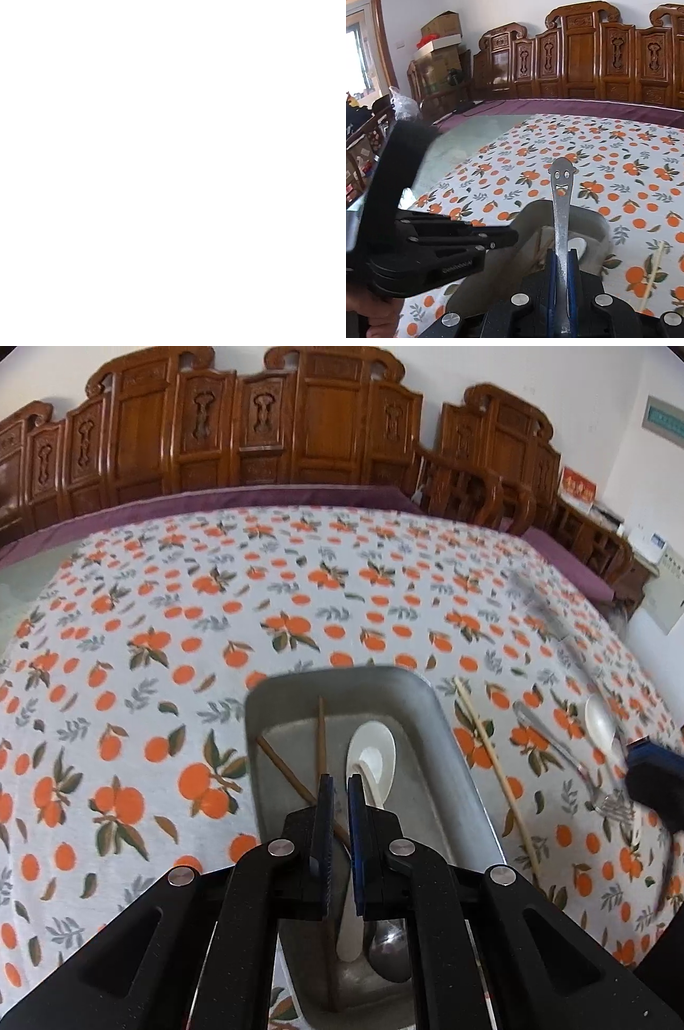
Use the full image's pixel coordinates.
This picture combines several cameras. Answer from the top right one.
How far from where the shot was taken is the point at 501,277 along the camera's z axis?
10.82 inches

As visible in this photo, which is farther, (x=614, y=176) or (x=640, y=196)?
(x=614, y=176)

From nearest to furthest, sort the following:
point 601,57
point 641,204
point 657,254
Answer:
point 657,254 → point 641,204 → point 601,57

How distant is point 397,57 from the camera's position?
5.994 feet

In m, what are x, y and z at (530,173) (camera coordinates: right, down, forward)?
(0.033, 0.010, 0.484)

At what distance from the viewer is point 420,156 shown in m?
0.123

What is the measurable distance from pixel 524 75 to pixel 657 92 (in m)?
0.968

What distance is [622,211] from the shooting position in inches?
12.61

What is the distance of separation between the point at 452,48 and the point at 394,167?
214.2 centimetres

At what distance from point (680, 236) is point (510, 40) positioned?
178.0cm

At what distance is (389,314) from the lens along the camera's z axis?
13.1 cm

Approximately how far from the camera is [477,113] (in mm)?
1591

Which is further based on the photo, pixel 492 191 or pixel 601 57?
pixel 601 57

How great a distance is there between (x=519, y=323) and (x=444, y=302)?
26.1cm

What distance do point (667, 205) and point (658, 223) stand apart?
0.048m

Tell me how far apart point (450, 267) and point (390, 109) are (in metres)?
1.368

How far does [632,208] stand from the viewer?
12.47 inches

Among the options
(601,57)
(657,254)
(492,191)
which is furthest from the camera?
(601,57)

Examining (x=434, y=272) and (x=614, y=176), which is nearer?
(x=434, y=272)

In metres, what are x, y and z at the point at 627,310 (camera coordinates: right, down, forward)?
(0.037, 0.049, 0.058)

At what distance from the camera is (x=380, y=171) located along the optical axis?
0.363 ft

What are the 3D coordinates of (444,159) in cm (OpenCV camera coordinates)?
(-23.0, -3.6, 69.6)

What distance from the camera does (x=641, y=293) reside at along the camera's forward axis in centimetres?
19.7
